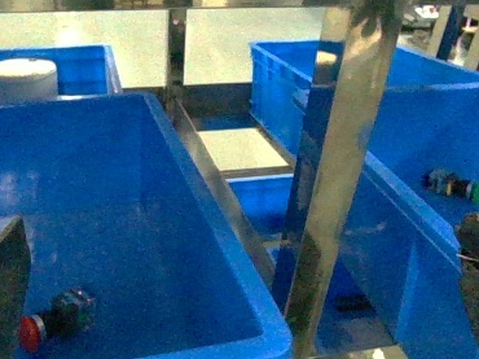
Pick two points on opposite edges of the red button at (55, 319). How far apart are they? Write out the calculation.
Actual size: about 3.5 cm
Endpoints: (49, 309), (66, 338)
Size in pixels = sqrt((66 - 49)^2 + (338 - 309)^2) = 34 px
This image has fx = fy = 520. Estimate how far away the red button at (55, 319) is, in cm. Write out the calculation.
Depth = focal length * actual size / size in pixels = 520 * 3.5 / 34 = 53.5 cm
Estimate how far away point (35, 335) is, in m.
0.520
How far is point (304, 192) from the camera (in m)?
0.427
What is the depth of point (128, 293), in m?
0.603
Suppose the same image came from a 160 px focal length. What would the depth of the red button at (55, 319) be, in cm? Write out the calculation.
Depth = focal length * actual size / size in pixels = 160 * 3.5 / 34 = 16.5 cm
